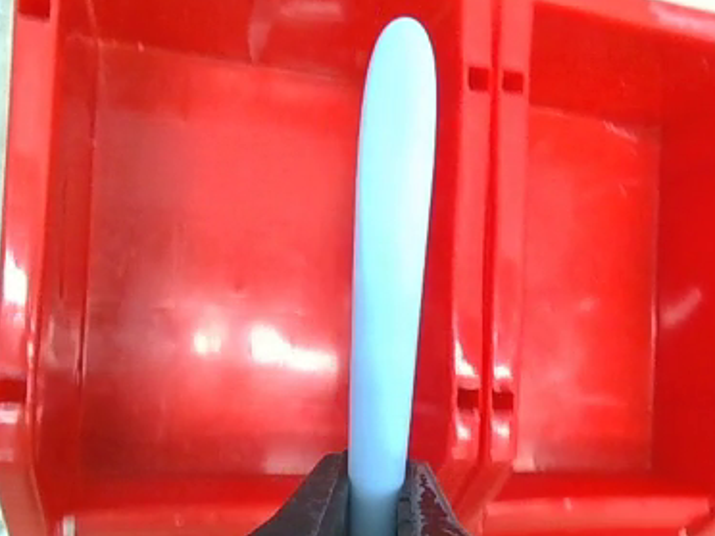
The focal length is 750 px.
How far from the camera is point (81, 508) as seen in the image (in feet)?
0.68

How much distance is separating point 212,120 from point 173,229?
0.04m

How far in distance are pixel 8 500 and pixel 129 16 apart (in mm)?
146

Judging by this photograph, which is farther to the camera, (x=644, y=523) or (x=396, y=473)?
(x=644, y=523)

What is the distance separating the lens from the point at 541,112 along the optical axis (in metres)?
0.30

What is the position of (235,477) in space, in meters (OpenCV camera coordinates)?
(-0.041, 0.071, 0.253)

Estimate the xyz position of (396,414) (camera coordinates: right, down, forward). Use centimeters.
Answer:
(0.6, 2.4, 12.0)

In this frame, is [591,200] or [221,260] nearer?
[221,260]

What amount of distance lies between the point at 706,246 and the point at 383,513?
0.684 ft

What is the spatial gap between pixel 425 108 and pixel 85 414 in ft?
0.58

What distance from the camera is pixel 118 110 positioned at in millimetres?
261

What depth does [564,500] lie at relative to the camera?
239mm

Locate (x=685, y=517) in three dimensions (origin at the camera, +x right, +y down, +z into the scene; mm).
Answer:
(117, 89, 251)

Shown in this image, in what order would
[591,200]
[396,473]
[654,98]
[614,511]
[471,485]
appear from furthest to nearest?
[591,200]
[654,98]
[614,511]
[471,485]
[396,473]

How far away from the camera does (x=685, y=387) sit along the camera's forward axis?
0.912 feet

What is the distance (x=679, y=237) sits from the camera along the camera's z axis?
29.3cm

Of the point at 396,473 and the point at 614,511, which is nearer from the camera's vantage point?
the point at 396,473

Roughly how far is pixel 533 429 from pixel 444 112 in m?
0.13

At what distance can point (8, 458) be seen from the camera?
0.17 meters

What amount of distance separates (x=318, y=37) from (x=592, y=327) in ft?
0.50

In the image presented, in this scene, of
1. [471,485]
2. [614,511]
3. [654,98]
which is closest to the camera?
[471,485]

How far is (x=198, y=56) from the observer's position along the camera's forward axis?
0.27m

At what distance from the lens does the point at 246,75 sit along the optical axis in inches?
10.74
